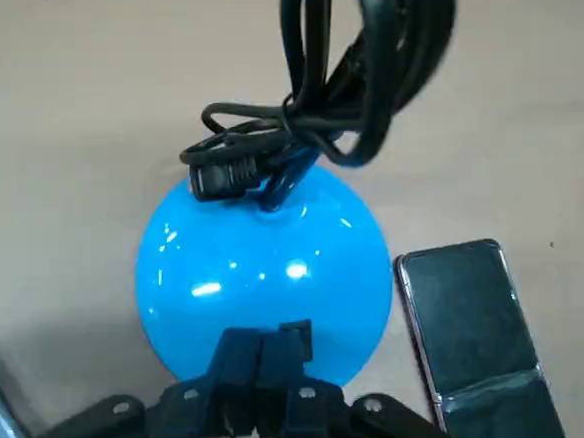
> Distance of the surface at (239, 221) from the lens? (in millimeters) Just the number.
211
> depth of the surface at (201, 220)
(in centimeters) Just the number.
20.6
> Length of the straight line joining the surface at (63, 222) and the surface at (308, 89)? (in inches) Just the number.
6.1
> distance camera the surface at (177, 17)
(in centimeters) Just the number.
24.8
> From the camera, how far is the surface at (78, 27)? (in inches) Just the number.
9.0
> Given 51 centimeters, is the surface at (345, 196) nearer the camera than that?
Yes.
